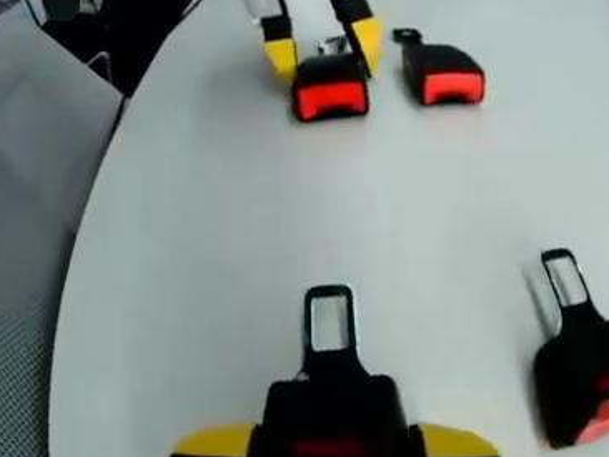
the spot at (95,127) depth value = 31.0 cm
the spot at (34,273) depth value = 20.7 cm
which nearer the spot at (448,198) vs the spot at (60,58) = the spot at (448,198)
